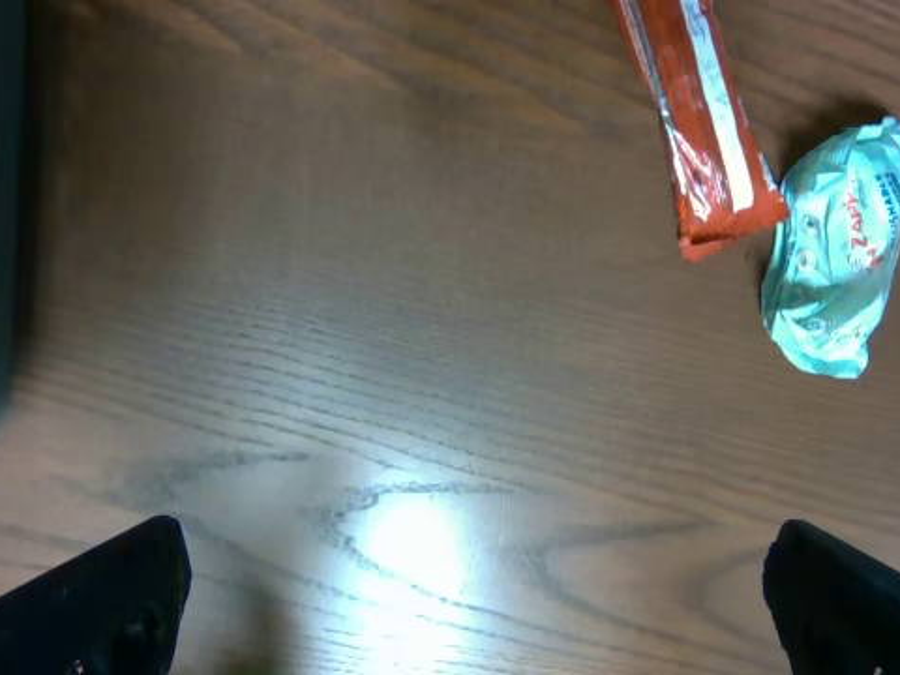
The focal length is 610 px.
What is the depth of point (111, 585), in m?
0.079
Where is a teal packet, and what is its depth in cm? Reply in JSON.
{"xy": [825, 289], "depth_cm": 28.3}
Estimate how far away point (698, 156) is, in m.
0.271
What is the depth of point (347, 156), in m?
0.284
